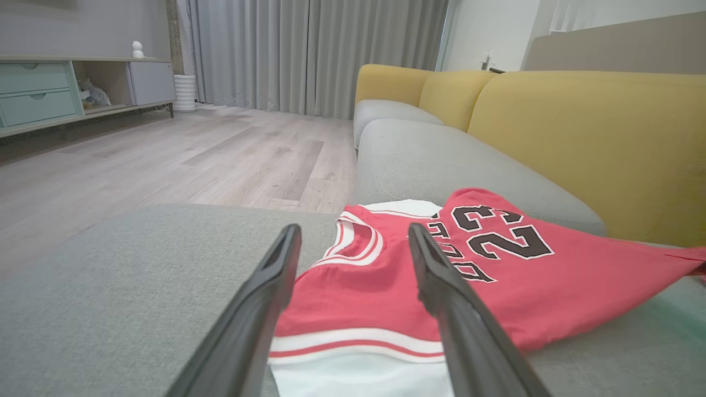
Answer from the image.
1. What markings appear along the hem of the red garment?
White and red stripes.
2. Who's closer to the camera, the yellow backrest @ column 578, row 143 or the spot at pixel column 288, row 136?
That's the yellow backrest @ column 578, row 143.
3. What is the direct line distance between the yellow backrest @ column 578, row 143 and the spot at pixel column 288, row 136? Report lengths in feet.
Approximately 6.5 ft.
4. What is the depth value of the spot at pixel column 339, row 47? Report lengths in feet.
Around 10.2 ft.
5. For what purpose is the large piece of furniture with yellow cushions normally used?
It is normally used for sitting or lounging.
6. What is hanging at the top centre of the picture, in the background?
It is a long grey curtain.
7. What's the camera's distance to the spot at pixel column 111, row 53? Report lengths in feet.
6.7 ft or so.
